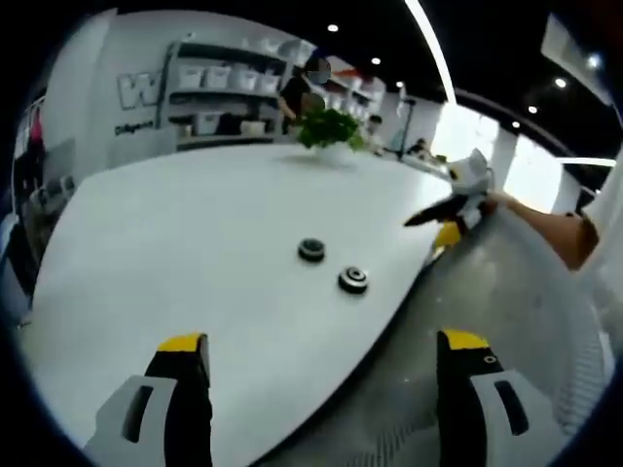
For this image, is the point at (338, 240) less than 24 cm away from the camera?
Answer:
No
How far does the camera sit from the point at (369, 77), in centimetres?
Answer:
About 343.1 cm
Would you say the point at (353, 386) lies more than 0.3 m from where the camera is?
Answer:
No
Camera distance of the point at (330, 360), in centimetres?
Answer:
About 18.7 cm
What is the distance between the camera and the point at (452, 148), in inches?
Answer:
About 152.8 in
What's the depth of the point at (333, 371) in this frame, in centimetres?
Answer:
About 17.7 cm
